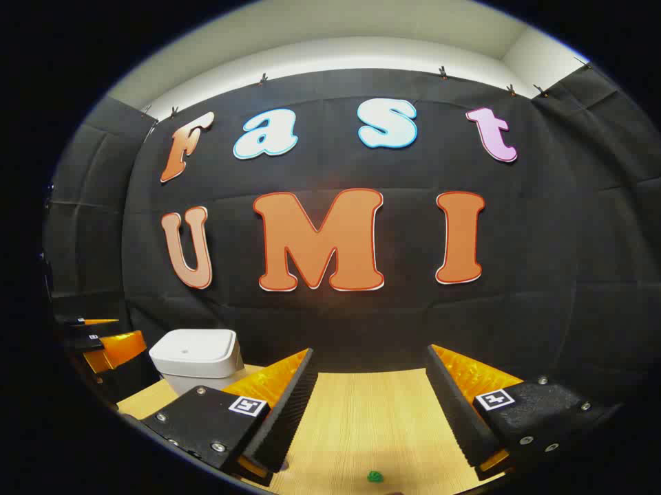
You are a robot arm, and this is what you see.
nearer of the wooden desk at 368,419 and the point at 216,125:
The wooden desk at 368,419.
the point at 286,224 z-depth:
23.2 inches.
depth of the point at 469,261:
20.4 inches.
the point at 276,121 / the wooden desk at 368,419 distance:
41.8 inches.
the point at 469,261 distance from the point at 286,224:
20.2 inches.
the point at 186,299 z distance from camera:
26.0 inches.
deeper of the point at 276,121 and the point at 446,211:
The point at 276,121.
